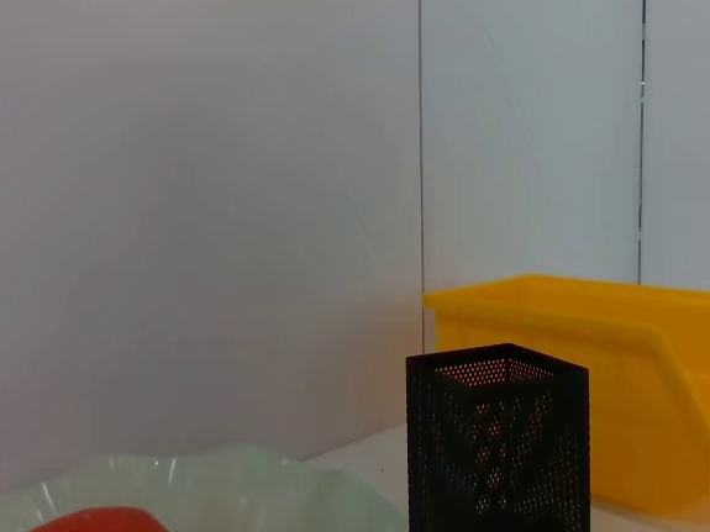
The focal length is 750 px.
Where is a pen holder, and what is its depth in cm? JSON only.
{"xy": [499, 446], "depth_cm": 36.7}
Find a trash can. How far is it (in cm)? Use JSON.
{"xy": [618, 384], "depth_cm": 46.0}
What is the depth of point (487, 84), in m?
0.70
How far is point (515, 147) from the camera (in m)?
0.74
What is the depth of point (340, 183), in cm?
57.7
